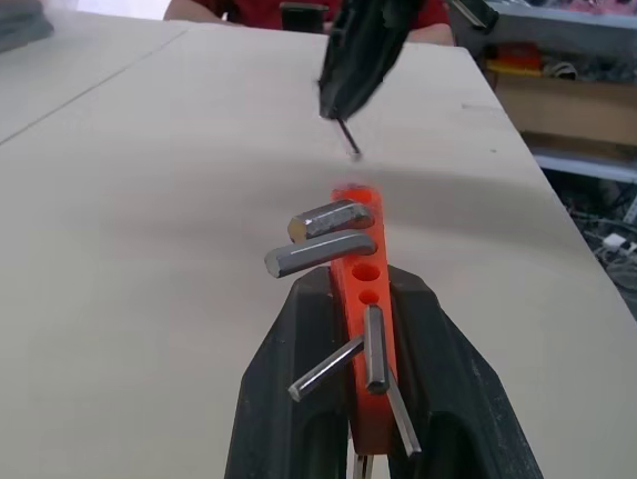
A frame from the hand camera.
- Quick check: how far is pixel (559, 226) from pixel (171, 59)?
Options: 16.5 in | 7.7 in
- 16.5 in
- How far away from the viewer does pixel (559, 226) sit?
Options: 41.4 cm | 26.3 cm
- 26.3 cm
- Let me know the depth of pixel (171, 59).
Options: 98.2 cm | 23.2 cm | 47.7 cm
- 47.7 cm
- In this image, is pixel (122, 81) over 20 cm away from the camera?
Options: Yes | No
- Yes
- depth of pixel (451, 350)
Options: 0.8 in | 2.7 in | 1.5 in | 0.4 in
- 2.7 in
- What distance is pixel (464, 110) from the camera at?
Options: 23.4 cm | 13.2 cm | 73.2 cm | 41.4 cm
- 41.4 cm
